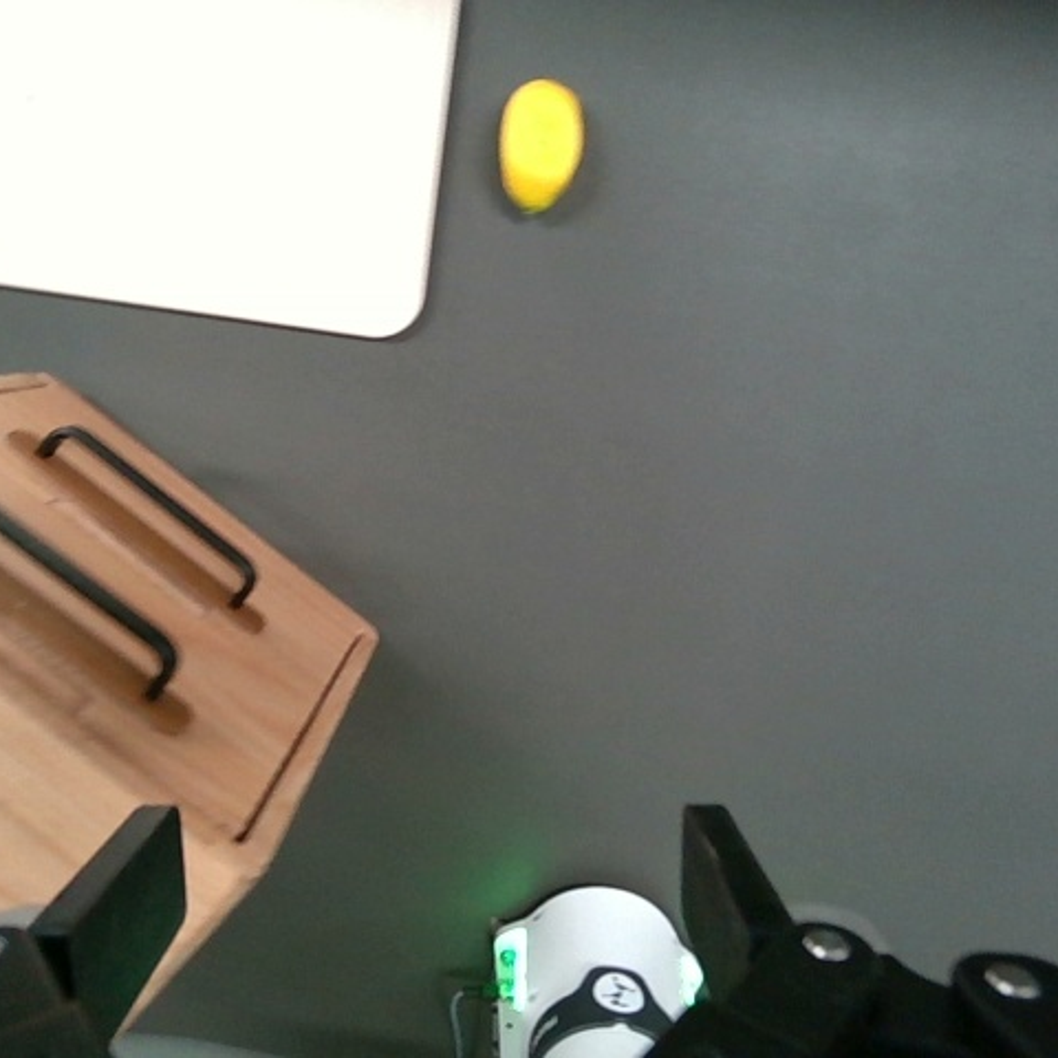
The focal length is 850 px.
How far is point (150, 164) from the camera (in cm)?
62.9
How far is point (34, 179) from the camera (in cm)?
63.7
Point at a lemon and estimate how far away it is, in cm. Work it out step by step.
Pixel: (538, 146)
Endpoints: (541, 78), (541, 212)
Size in the image = 212 - 78 = 134 px
True size ~ 8.7 cm
Distance = focal length * true size / size in the image = 850 * 8.7 / 134 = 55.2 cm
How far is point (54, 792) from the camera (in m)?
0.383
